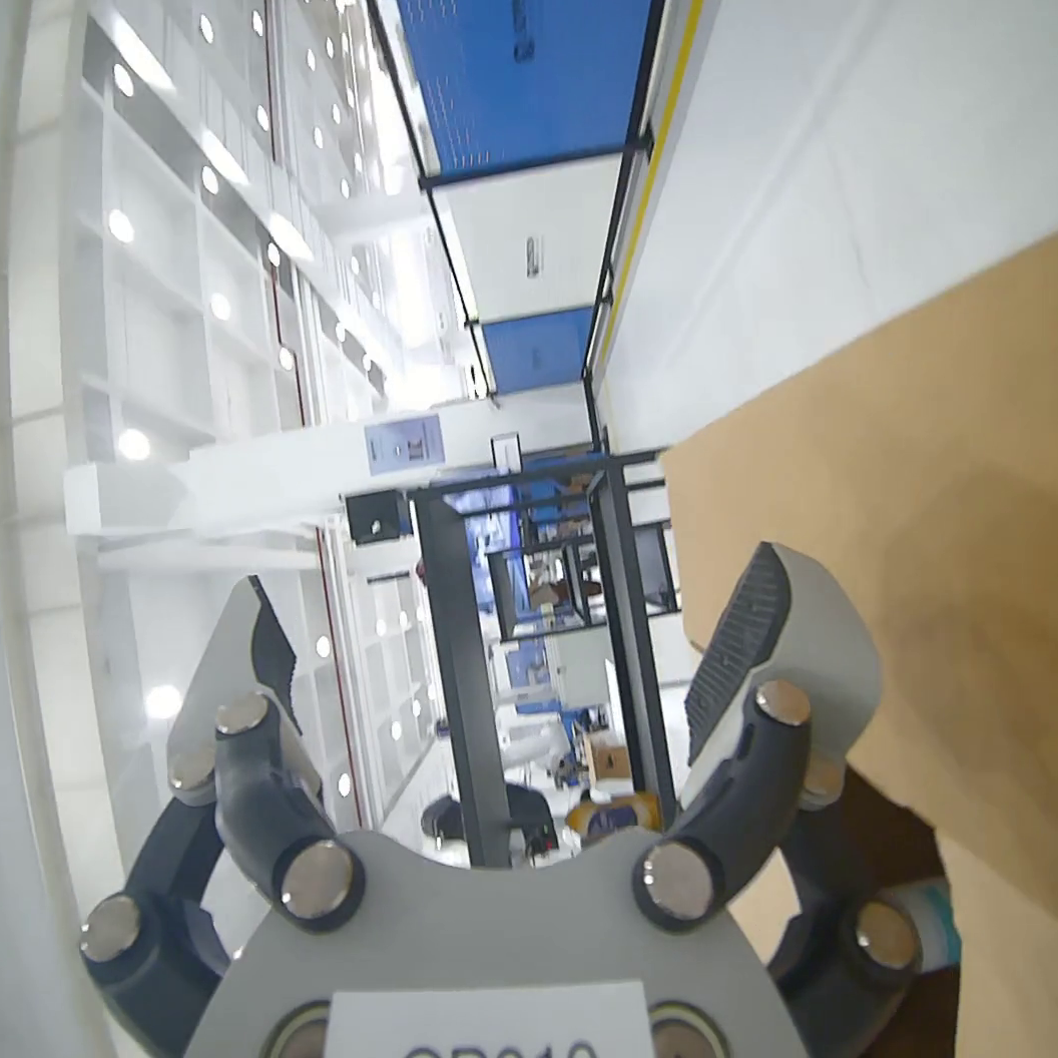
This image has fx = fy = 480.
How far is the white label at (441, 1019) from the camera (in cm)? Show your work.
Physical size ≈ 3.2 cm
Edge pixels: (330, 1019), (648, 1019)
Size in the image = 648 - 330 = 318 px
Depth = focal length · physical size / size in the image = 480 · 3.2 / 318 = 4.8 cm
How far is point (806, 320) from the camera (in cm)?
140.1
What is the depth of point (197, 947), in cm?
6.3
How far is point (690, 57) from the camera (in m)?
1.682
